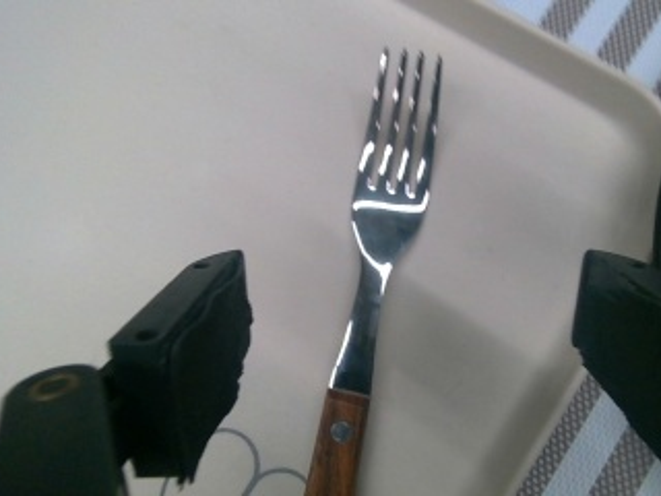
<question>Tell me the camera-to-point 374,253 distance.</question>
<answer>0.150m.</answer>
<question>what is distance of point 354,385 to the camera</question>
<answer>0.142m.</answer>
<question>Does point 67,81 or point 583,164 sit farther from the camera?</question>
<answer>Point 67,81.</answer>
